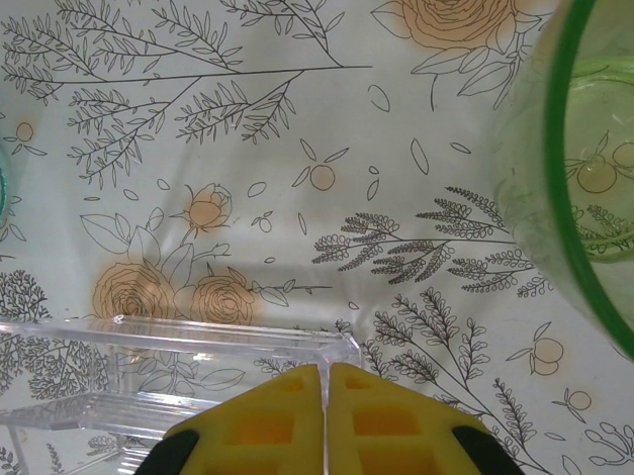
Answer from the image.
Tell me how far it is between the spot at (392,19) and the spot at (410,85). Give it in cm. 2.3 cm.
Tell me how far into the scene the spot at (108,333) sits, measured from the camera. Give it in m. 0.169 m.
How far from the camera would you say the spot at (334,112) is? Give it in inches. 5.5 in.
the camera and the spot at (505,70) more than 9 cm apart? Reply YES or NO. YES.
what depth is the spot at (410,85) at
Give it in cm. 13.4 cm.
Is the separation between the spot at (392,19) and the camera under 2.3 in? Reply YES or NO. NO.
